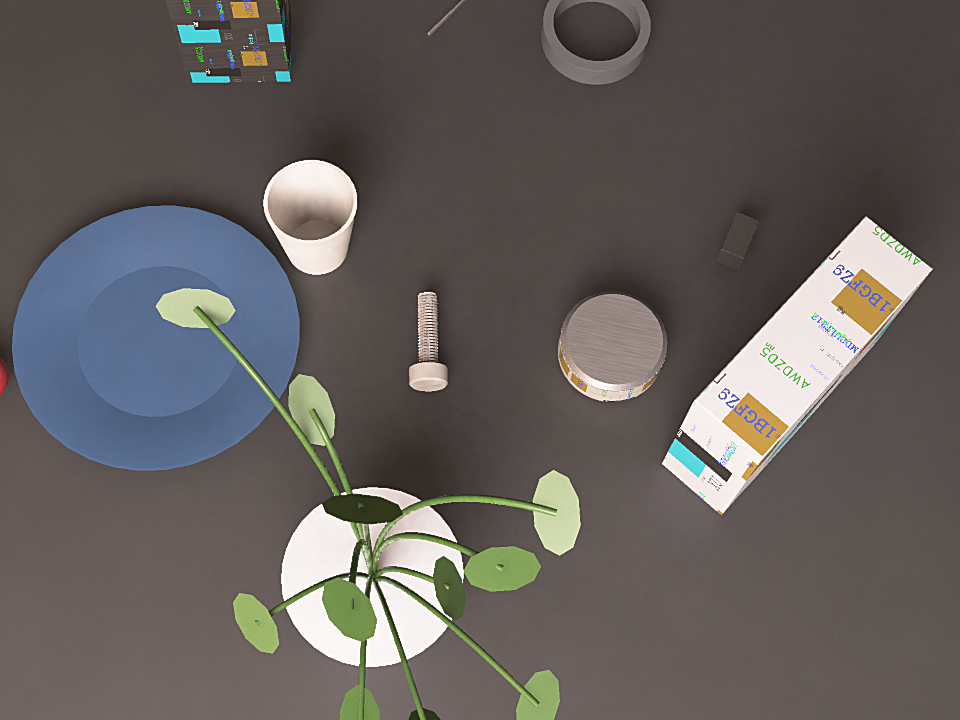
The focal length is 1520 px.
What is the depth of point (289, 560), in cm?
105.2
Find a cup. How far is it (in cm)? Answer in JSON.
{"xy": [312, 214], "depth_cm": 125.6}
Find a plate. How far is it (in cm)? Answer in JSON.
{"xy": [143, 361], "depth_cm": 121.5}
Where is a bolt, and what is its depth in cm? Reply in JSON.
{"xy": [427, 362], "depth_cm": 119.5}
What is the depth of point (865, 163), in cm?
130.6
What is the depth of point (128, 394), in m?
1.205
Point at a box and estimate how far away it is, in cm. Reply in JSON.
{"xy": [793, 364], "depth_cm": 107.2}
